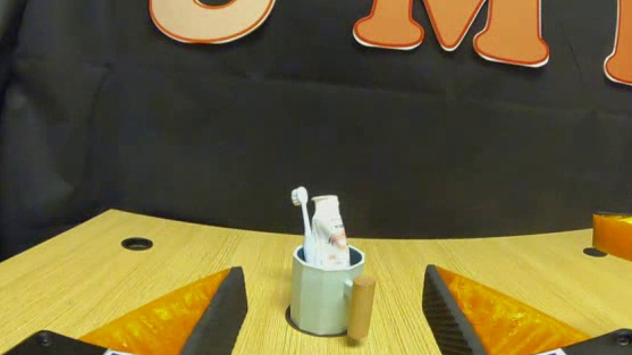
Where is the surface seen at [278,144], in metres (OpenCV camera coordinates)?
(-0.069, -0.067, 0.658)

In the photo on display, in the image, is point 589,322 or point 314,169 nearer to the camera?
point 589,322

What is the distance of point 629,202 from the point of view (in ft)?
2.16

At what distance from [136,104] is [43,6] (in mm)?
319

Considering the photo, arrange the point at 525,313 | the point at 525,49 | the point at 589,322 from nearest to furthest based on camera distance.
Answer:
1. the point at 525,313
2. the point at 589,322
3. the point at 525,49

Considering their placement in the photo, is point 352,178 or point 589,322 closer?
point 589,322

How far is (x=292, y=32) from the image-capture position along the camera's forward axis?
605 mm

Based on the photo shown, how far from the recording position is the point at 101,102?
64.9 centimetres

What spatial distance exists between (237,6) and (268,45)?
109mm

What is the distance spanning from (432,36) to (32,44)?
2.564 feet

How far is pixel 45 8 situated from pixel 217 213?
23.39 inches

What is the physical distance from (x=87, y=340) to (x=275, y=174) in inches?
23.20

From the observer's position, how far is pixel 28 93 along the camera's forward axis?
52.6cm

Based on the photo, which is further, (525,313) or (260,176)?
(260,176)

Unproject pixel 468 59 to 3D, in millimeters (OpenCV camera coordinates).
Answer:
(285, -244, 601)

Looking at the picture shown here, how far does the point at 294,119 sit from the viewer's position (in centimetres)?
64.5

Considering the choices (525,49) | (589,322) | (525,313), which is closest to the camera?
(525,313)

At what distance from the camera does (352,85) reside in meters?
0.63

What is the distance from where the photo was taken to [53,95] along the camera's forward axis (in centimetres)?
57.5

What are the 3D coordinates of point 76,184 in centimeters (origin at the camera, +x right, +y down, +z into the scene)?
(-51.8, 3.7, 66.7)

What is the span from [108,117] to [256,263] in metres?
0.45

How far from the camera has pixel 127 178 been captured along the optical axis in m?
0.69

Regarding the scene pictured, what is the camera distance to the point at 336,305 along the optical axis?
15.38 inches
